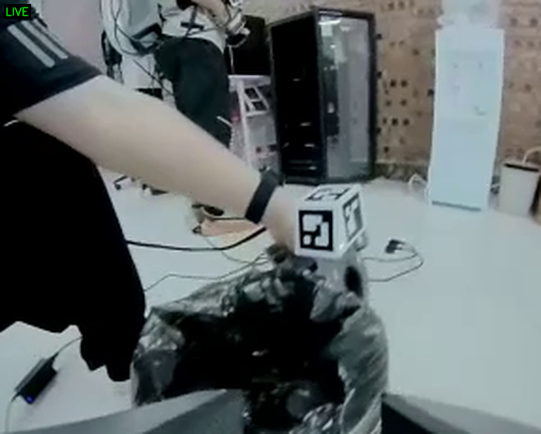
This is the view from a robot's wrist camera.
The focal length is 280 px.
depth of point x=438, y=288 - 71.8 centimetres
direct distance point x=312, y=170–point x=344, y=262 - 154.1 centimetres
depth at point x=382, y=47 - 161.5 centimetres
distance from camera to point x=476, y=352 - 48.6 centimetres
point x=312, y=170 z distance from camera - 185.3 centimetres
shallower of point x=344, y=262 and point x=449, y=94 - Point x=344, y=262
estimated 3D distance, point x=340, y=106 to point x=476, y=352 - 153.7 centimetres
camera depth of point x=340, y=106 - 166.6 centimetres
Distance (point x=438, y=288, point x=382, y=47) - 159.4 centimetres
